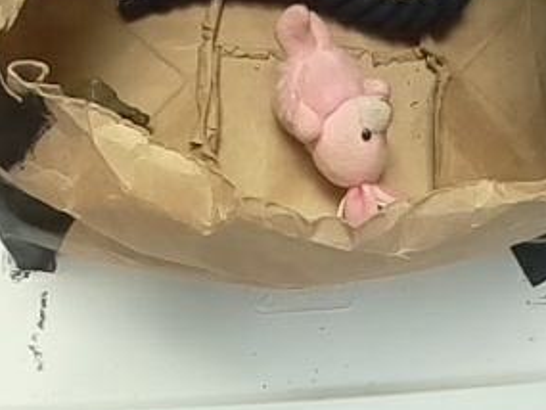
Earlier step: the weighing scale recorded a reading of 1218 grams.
Input: What's the z-distance of the spot at 405,163 from the camera, in mm? Leave out the unit.
Output: 302
Input: What's the range from the camera to the spot at 422,211, in mm? Leave out the unit.
Output: 165
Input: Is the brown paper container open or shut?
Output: Open
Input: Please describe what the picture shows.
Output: A pink plush toy lies in a creased brown paper bag or box, with a dark textured item at the top edge and a white surface below.
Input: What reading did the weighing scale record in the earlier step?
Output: The weighing scale recorded a reading of 1218 grams.
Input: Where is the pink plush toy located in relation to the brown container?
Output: Inside the brown container
Input: camera to the point at 292,359 distance pls
Give it in mm. Leave out the unit.
Output: 282
Input: Tell me how far it is between the point at 292,359 and the spot at 529,6. Give it in mm. Leave out the unit.
Output: 202
